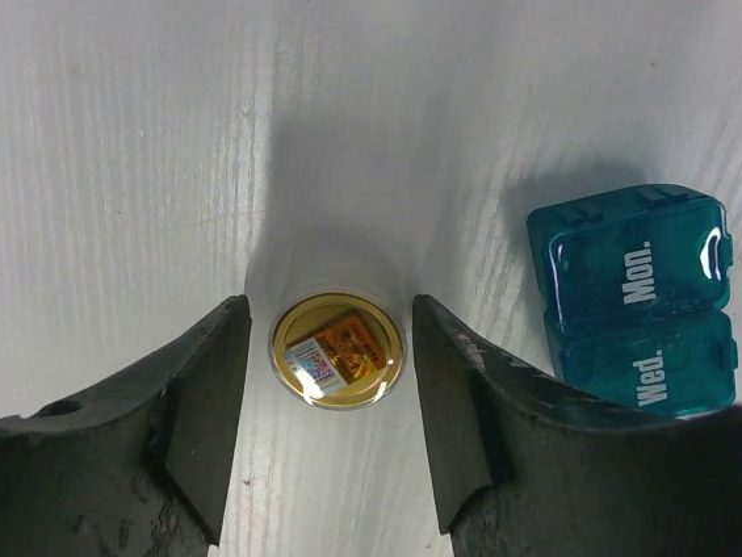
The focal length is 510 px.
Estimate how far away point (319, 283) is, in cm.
15.0
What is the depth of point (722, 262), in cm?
11.4
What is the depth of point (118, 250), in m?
0.153
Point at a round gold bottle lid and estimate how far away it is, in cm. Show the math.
Position in the image: (335, 346)
Edge pixels: (271, 350), (402, 350)
Span in the image = 402 − 271 = 131 px
Physical span ≈ 3.6 cm
Depth = focal length × physical span / span in the image = 510 × 3.6 / 131 = 14.0 cm
